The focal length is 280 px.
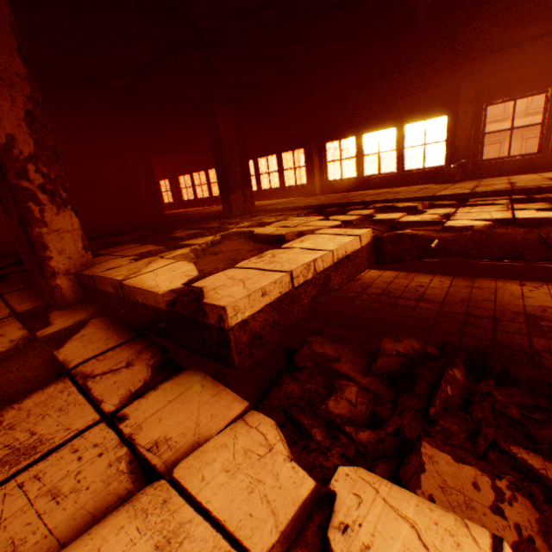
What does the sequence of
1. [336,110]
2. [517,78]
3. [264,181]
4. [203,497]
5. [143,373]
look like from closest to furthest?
[203,497], [143,373], [517,78], [336,110], [264,181]

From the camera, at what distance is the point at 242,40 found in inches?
162

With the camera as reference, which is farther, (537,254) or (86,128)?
(86,128)

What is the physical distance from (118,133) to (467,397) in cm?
1042

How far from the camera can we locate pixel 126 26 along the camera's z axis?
3.69m

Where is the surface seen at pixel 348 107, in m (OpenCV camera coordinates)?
(2.30, -5.38, 8.80)

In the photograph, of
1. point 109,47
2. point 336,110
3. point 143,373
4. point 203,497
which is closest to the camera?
point 203,497

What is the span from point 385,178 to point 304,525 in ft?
34.3

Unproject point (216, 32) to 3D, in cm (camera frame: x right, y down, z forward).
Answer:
(-82, -337, 381)

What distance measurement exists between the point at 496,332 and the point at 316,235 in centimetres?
557

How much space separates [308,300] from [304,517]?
3.78 ft

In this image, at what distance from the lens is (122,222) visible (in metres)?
10.0

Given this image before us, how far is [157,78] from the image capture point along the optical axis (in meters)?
5.01

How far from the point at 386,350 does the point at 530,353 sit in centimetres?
335

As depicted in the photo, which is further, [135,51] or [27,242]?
[135,51]

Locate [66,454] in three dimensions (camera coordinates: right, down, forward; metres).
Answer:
(-0.98, 0.84, 1.30)

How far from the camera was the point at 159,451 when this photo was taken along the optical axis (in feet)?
4.31

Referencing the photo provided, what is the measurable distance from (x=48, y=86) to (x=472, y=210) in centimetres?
705

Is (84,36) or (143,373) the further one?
(84,36)

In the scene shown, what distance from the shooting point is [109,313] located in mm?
2309

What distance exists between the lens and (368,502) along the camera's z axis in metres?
1.04

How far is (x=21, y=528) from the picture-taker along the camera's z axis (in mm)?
1037

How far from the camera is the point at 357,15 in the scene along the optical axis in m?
3.43
